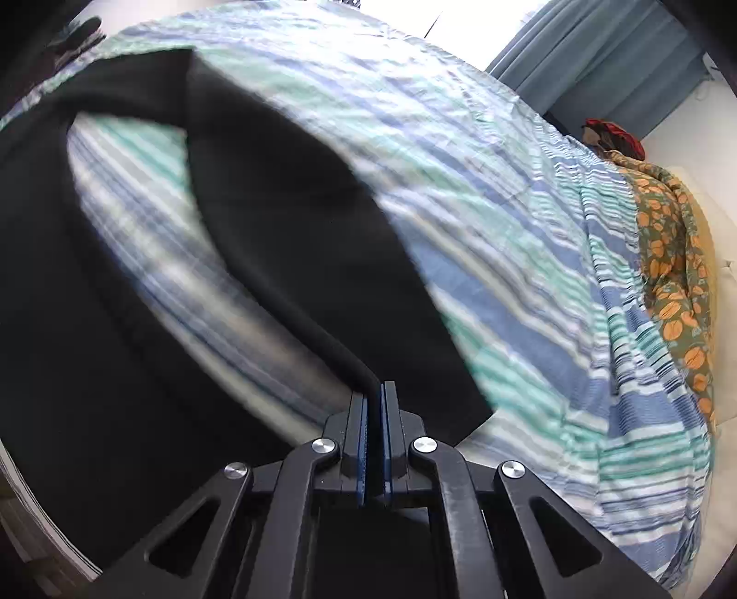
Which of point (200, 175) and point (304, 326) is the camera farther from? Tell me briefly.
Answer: Comparing point (200, 175) with point (304, 326), the object at greater depth is point (200, 175).
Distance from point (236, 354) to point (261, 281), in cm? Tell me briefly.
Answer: The real-world distance between point (261, 281) and point (236, 354) is approximately 5.3 cm.
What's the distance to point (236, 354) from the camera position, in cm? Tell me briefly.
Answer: The range from the camera to point (236, 354) is 16.4 cm.
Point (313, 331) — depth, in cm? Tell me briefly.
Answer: Relative to the camera, point (313, 331) sits at a depth of 17.4 cm.
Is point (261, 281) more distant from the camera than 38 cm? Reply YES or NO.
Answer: NO.
